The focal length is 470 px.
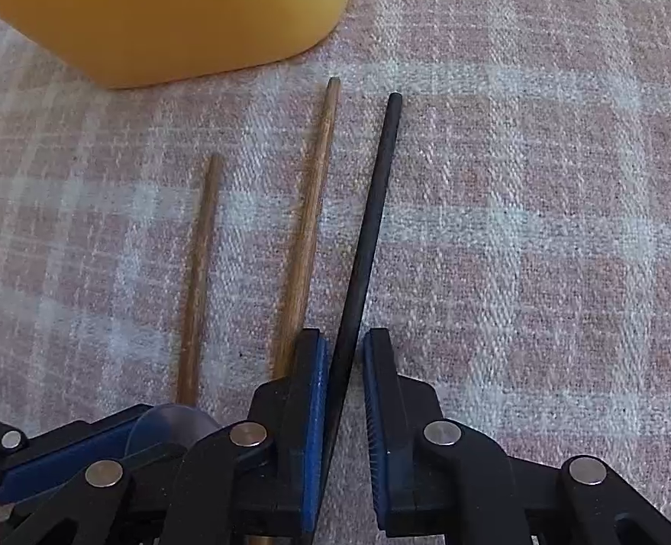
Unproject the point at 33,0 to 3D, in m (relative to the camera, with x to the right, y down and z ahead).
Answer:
(-0.091, -0.078, 0.101)

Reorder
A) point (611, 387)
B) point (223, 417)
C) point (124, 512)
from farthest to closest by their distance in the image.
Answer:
point (223, 417)
point (611, 387)
point (124, 512)

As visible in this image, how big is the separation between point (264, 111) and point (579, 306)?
11.3 cm

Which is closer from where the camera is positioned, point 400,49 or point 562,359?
point 562,359

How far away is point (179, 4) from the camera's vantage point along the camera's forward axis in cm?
11.4

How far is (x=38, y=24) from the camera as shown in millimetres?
115

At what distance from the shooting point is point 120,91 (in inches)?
6.55

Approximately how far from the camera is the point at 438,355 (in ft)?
0.394

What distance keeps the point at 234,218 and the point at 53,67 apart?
5.56 inches

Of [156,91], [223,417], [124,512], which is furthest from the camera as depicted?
[156,91]

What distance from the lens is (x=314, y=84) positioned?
14.4 centimetres

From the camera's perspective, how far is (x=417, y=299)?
0.406 ft

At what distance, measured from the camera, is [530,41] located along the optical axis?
12.8 centimetres

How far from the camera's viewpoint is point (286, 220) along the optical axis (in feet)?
0.451

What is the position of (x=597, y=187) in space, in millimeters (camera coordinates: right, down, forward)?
(73, -22, 116)

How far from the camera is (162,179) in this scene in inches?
5.98

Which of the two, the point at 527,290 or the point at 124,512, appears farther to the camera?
the point at 527,290

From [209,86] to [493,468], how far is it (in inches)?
5.83

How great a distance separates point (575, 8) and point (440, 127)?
69 mm

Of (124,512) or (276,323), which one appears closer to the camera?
(124,512)

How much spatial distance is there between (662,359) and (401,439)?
7.8cm

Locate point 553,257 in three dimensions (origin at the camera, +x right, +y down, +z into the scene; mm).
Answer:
(58, -3, 116)

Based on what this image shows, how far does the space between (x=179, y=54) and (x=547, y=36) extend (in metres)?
0.123
